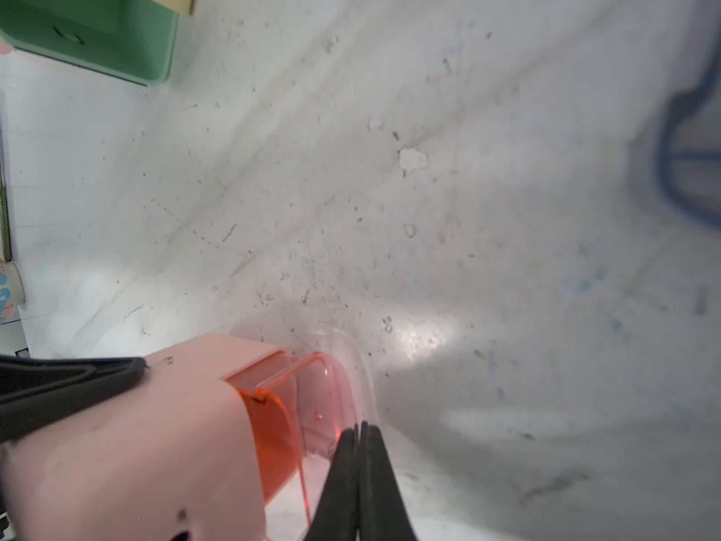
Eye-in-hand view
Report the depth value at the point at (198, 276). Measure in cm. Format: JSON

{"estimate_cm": 15.6}

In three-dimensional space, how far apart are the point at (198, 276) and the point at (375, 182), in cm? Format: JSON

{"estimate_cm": 11.2}

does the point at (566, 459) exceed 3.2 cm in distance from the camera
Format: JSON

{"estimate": true}

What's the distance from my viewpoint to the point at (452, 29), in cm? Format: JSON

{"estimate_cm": 7.4}

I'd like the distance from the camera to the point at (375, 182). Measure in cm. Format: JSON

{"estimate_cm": 9.2}

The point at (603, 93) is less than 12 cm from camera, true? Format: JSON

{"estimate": true}

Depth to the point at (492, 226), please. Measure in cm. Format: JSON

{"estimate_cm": 7.7}

